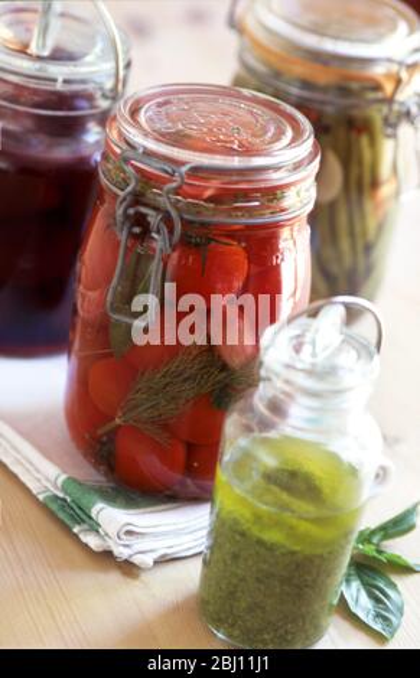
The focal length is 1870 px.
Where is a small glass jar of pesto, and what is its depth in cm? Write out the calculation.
Position in the image: (295, 482)
Opposite edges: (254, 646), (338, 297)
Apparent span = sqrt((338 - 254)^2 + (646 - 297)^2) = 359 px
Physical span ≈ 14.4 cm
Distance = focal length * physical span / apparent span = 1870 * 14.4 / 359 = 75.0 cm
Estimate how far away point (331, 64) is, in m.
0.933
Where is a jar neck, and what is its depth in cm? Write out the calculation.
Position in the image: (220, 195)
Opposite edges: (104, 183), (312, 204)
Apparent span = sqrt((312 - 104)^2 + (204 - 183)^2) = 209 px
Physical span ≈ 8.8 cm
Distance = focal length * physical span / apparent span = 1870 * 8.8 / 209 = 78.7 cm
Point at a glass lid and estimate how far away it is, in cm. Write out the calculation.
Position in the image: (215, 127)
Opposite edges: (117, 116), (313, 140)
Apparent span = sqrt((313 - 117)^2 + (140 - 116)^2) = 197 px
Physical span ≈ 8.7 cm
Distance = focal length * physical span / apparent span = 1870 * 8.7 / 197 = 82.6 cm
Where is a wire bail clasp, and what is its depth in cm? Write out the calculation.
Position in the image: (143, 232)
Opposite edges: (136, 323), (153, 157)
Apparent span = sqrt((153 - 136)^2 + (323 - 157)^2) = 167 px
Physical span ≈ 7.1 cm
Distance = focal length * physical span / apparent span = 1870 * 7.1 / 167 = 79.5 cm
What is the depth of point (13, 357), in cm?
93.5
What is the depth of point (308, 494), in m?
0.736
